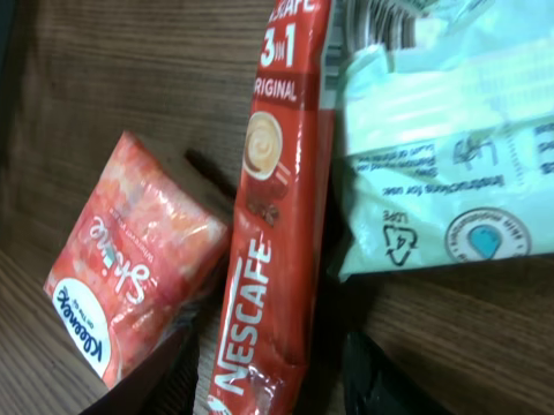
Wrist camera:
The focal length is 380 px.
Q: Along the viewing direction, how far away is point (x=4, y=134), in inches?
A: 8.8
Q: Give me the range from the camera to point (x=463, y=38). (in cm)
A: 6.5
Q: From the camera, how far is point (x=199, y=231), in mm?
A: 104
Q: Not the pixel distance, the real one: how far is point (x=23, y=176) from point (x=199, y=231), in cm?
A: 16.2
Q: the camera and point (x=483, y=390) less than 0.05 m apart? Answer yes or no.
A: no
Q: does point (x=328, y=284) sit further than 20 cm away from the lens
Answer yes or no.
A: no
